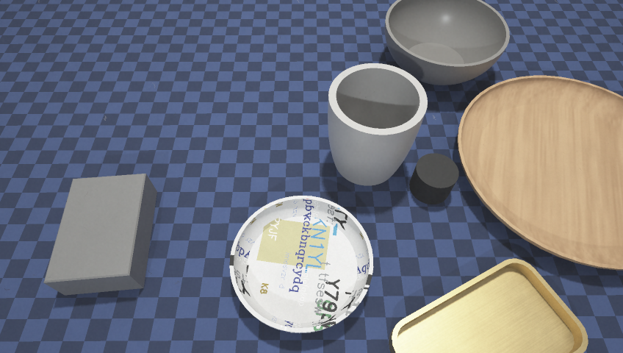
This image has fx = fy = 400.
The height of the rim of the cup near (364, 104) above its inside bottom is 54 mm.
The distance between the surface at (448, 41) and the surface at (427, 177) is 158 mm.
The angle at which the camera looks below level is 57 deg.
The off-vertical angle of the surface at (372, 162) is 4 deg.
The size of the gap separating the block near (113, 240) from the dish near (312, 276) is 52 mm.
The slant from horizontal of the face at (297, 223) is 0 deg.
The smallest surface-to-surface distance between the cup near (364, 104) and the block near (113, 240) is 117 mm.
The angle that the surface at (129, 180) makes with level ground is 0 deg.
